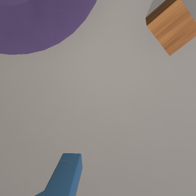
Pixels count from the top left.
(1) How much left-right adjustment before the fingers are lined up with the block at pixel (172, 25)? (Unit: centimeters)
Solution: 3.1 centimeters to the right
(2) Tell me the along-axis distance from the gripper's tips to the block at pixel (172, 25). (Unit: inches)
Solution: Around 6.8 inches
